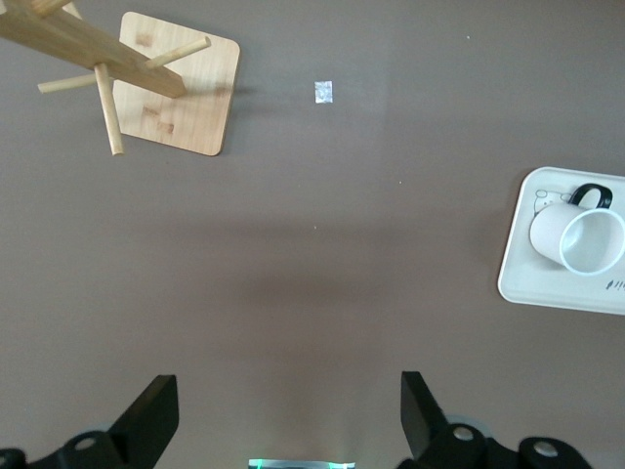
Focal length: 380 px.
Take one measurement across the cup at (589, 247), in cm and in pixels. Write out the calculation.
True span ≈ 11.0 cm
Edge pixels: (563, 203), (604, 272)
Apparent span = √((604 − 563)² + (272 − 203)²) = 80 px
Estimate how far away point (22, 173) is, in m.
0.552
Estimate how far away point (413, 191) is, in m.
0.574
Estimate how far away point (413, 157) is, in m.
0.563
